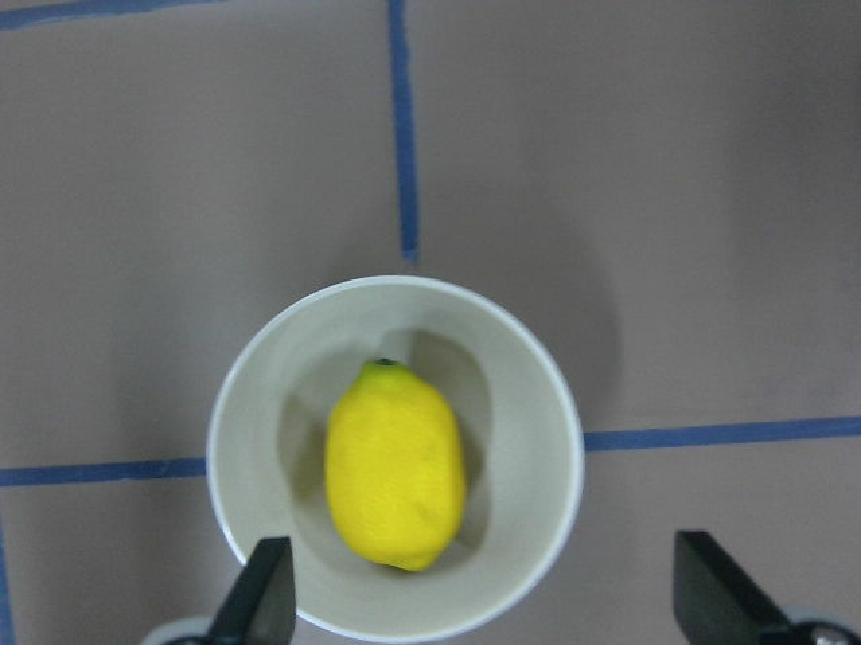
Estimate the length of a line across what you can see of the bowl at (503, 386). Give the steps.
Physical size ≈ 14.9 cm
Opposite edges: (261, 331), (535, 585)
Apparent size = √((535 − 261)² + (585 − 331)²) = 374 px
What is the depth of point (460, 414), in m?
0.32
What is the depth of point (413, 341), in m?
0.31
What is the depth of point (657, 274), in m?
0.30
